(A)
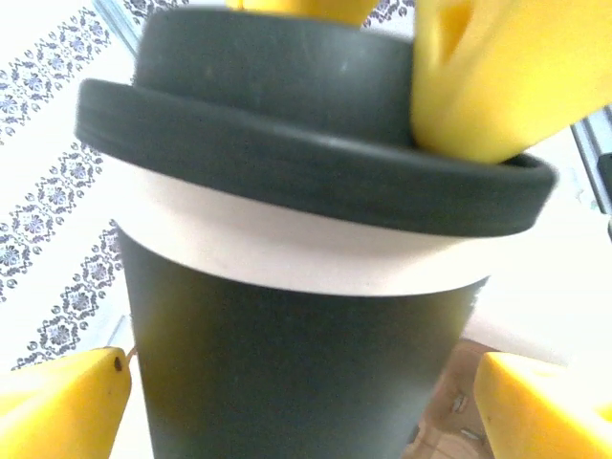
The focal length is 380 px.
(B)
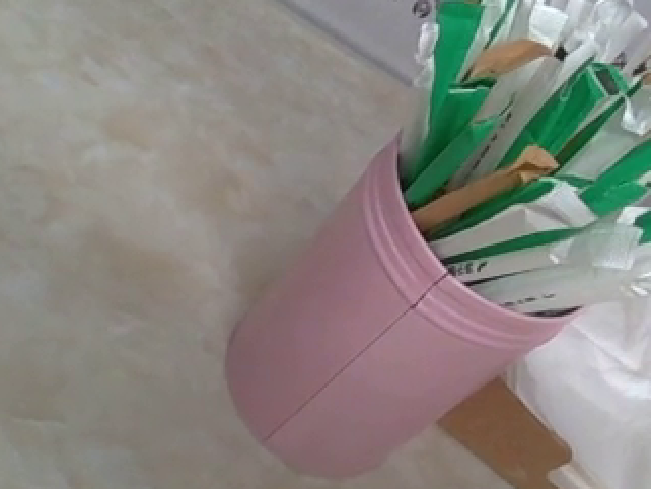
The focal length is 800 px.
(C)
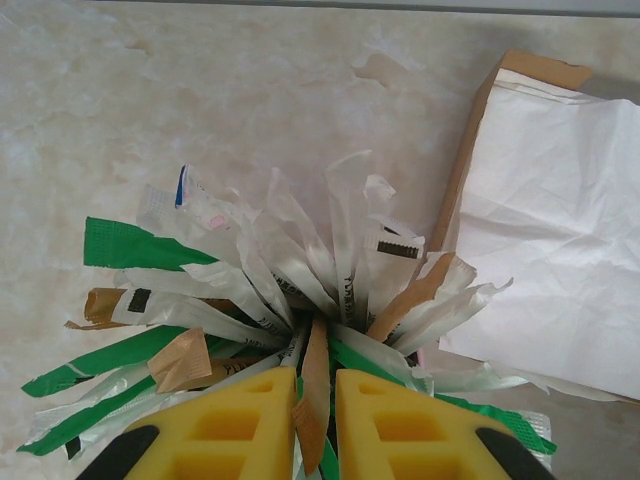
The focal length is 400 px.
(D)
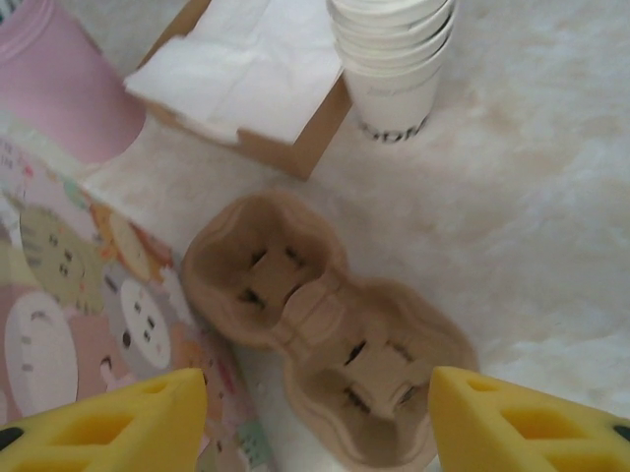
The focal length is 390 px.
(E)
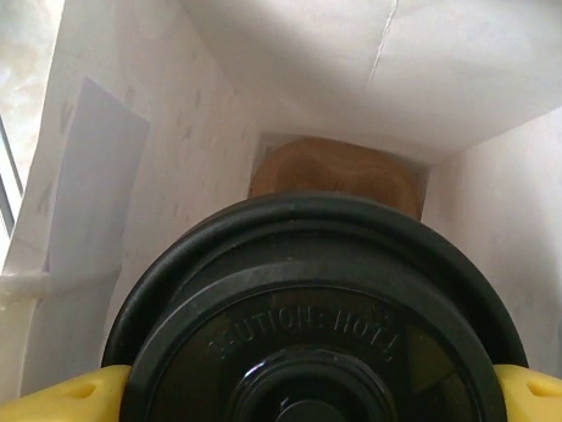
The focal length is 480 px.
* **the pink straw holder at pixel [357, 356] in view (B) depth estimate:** 32.0 cm.
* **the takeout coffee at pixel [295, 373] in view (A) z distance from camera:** 6.2 cm.
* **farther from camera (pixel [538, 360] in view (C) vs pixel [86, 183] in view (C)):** Pixel [86, 183] in view (C).
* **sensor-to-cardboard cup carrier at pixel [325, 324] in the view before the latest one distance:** 24.8 cm.
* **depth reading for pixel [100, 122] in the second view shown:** 45.1 cm.
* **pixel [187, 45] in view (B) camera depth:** 52.5 cm.
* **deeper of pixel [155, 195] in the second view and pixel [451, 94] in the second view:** Pixel [155, 195] in the second view.
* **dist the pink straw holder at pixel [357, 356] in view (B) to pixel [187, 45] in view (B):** 28.6 cm.
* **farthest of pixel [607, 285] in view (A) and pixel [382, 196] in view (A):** Pixel [607, 285] in view (A).
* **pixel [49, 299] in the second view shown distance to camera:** 37.4 cm.
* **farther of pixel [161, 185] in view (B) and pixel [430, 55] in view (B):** Pixel [161, 185] in view (B).
